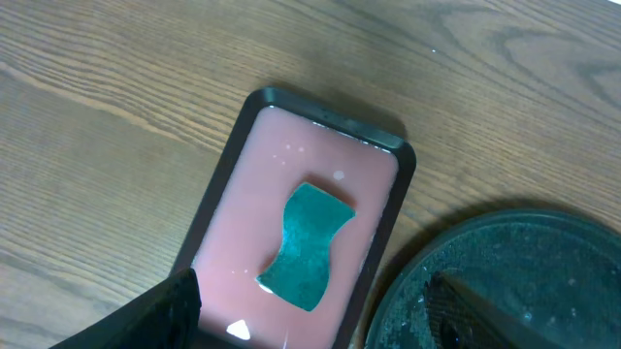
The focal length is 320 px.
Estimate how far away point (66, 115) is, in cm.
35.6
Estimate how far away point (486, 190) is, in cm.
36.0
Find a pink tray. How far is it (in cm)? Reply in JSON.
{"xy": [325, 325], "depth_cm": 33.5}
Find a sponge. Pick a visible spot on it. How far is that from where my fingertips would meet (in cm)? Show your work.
Where the fingertips would meet: at (310, 286), depth ≈ 9.5 cm
Sponge: at (310, 245), depth ≈ 31.8 cm
Ahead = object depth − fingertip depth = 31.8 − 9.5 = 22.3 cm
Right of the fingertips ≈ -0.3 cm
Down from the fingertips ≈ 3.8 cm
Distance = √(ahead² + right² + down²) = √(22.3² + (-0.3)² + 3.8²) = 22.6 cm
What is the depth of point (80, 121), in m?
0.356
